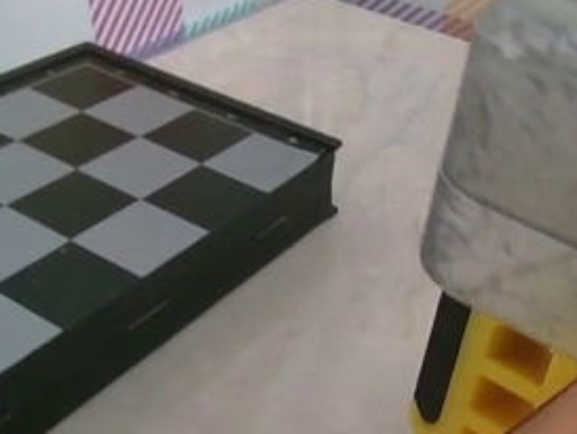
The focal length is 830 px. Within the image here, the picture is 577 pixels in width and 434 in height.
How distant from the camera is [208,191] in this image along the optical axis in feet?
1.267

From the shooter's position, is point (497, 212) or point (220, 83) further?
point (220, 83)

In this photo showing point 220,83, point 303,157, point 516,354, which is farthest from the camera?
point 220,83

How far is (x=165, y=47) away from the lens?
665 mm

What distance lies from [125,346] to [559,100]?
298mm

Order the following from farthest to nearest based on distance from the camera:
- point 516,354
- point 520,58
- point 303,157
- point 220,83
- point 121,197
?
1. point 220,83
2. point 303,157
3. point 121,197
4. point 516,354
5. point 520,58

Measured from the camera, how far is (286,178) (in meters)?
0.397

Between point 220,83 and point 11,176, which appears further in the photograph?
point 220,83

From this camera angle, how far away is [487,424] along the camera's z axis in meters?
0.134

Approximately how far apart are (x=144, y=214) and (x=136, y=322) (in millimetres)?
53

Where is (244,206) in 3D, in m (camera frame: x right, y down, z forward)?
(-0.019, -0.004, 0.377)

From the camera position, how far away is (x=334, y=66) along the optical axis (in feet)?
1.989

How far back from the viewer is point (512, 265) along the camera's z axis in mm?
66

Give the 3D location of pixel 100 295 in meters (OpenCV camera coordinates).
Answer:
(-0.071, 0.030, 0.325)

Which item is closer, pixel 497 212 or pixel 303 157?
pixel 497 212

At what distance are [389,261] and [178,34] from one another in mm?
331

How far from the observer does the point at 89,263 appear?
0.340 meters

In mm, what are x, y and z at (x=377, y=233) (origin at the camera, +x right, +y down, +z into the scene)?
(47, 9, 433)

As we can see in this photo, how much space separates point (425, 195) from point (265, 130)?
3.81 inches

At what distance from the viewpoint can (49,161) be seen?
0.403m

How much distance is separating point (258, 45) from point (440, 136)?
0.172 metres

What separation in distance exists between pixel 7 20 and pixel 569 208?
1.740ft

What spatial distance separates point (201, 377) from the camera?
0.343 m
